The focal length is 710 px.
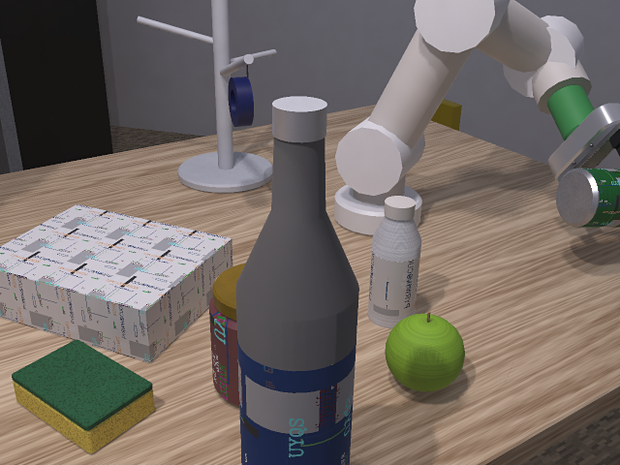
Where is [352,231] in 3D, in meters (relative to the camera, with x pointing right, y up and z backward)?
(0.055, 0.002, -0.919)

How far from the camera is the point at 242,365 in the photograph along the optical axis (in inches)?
17.33

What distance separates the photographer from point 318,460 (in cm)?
45.3

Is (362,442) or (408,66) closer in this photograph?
(362,442)

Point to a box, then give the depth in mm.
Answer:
[110,279], 686 mm

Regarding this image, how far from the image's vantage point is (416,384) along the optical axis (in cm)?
61.1

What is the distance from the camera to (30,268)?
702 millimetres

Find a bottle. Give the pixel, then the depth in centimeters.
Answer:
[296,309], 40.1 centimeters

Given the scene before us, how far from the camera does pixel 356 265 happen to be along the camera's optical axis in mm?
841

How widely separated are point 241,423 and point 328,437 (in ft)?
0.199

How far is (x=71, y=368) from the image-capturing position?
0.608m

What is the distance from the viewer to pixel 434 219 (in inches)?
37.86

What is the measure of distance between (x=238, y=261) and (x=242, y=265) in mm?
223

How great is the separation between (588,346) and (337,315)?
0.398m

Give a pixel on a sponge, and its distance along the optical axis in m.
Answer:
(83,394), 0.577 m

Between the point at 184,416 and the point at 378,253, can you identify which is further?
the point at 378,253

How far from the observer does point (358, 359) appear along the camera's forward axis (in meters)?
0.676

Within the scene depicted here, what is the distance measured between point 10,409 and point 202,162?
56.8cm

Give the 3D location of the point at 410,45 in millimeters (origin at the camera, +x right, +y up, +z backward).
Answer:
(118, 221, -830)

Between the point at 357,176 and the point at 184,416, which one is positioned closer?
the point at 184,416
